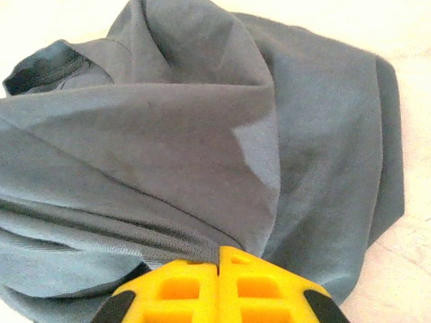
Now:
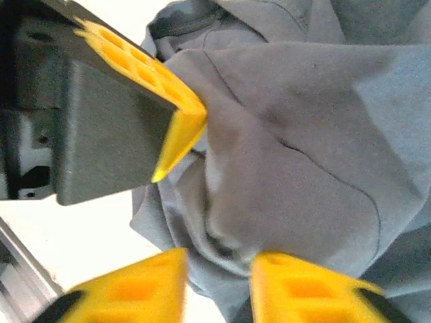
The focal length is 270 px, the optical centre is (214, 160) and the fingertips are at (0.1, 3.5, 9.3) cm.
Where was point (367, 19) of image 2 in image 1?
[191, 52]
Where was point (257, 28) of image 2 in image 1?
[107, 69]
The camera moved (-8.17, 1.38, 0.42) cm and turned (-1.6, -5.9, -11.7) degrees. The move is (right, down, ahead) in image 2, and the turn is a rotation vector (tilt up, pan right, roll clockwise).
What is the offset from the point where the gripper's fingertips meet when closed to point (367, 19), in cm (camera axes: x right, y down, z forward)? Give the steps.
Same point in image 1: (191, 52)
Lens distortion: small
Corrected for the turn = (191, 52) rotated by (1.6, 5.9, 11.7) degrees = (242, 43)
Shift in x = 242 - 367 = -125 px
Pixels from centre = 242 - 214 = 28 px
Depth = (focal length × move right - pixels from centre × move ahead) / shift = (270 × (-8.17) - 28 × 0.42) / (-125) = (-2205.9 - 11.76) / (-125) = -2217.66 / (-125) = 17.7 cm
Right of the camera ≈ 10.1 cm
Down from the camera ≈ -9.3 cm
Offset = (right, down, depth) - fingertips = (10.1, -9.3, 17.7) - (0.1, 3.5, 9.3) = (10.0, -12.8, 8.4) cm
Between the fingers? no
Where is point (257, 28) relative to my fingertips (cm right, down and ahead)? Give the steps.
Same point in image 1: (107, 69)
Lens distortion: small
Corrected for the turn = (107, 69) rotated by (1.6, 5.9, 11.7) degrees = (158, 47)
Shift in x = 158 - 257 = -99 px
Pixels from centre = 158 - 214 = -56 px
Depth = (focal length × move right - pixels from centre × move ahead) / shift = (270 × (-8.17) - (-56) × 0.42) / (-99) = (-2205.9 - (-23.52)) / (-99) = -2182.38 / (-99) = 22.0 cm
Right of the camera = (x - centre x) × depth / focal length = (257 - 214) × 22.0 / 270 = 3.5 cm
Down from the camera = (y - centre y) × depth / focal length = (28 - 160) × 22.0 / 270 = -10.8 cm
Offset = (right, down, depth) - fingertips = (3.5, -10.8, 22.0) - (0.1, 3.5, 9.3) = (3.4, -14.3, 12.7) cm
Between the fingers? no
